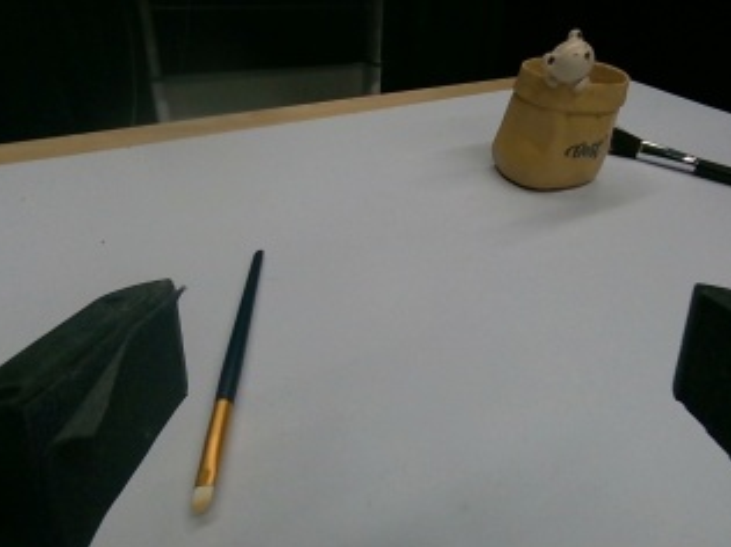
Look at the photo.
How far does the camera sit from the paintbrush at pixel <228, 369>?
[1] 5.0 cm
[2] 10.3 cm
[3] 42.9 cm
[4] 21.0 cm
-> [4] 21.0 cm
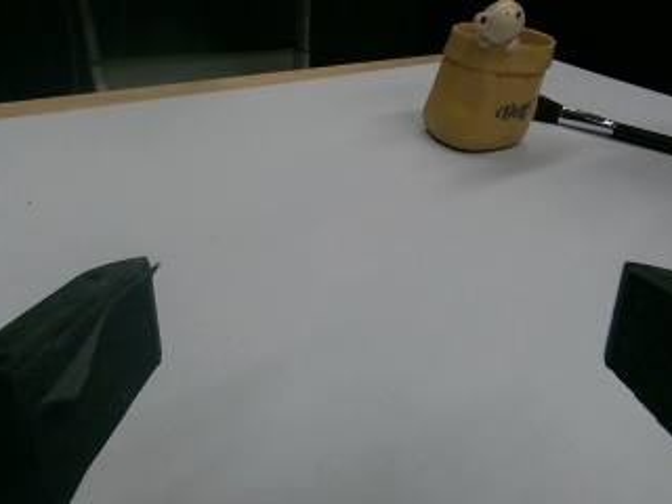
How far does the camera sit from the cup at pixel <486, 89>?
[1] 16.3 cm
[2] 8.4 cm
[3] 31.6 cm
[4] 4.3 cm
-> [3] 31.6 cm
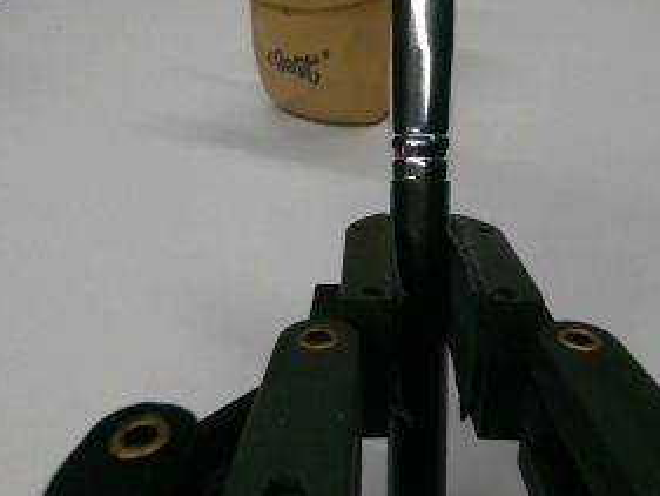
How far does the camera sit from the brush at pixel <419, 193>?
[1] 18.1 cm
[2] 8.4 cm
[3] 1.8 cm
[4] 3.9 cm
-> [2] 8.4 cm
